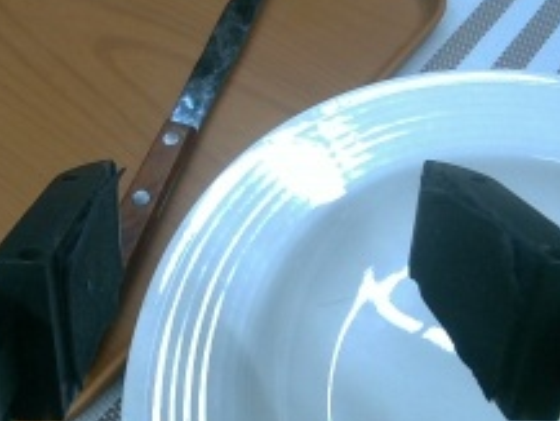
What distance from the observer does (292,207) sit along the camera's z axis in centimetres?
17.2

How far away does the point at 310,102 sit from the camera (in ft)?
0.74

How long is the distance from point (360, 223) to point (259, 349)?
0.172 feet

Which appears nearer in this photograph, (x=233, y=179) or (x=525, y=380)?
(x=525, y=380)

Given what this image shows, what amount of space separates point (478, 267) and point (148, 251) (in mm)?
129

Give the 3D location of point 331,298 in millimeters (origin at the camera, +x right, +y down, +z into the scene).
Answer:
(15, 27, 176)

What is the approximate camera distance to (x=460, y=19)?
0.26 m

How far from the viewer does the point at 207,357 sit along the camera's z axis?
0.480 feet

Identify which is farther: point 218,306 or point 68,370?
point 218,306

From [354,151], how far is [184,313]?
75 mm

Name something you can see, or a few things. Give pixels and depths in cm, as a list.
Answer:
- plate (362, 246): 18.2 cm
- knife (194, 112): 21.8 cm

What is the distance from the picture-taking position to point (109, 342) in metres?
0.17

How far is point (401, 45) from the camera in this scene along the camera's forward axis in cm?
24.4

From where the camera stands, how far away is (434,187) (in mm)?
98

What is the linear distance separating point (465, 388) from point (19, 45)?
226 mm

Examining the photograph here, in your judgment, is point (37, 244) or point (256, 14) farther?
point (256, 14)

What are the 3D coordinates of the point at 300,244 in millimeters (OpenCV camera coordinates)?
(6, 10, 170)

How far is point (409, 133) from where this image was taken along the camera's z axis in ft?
0.61
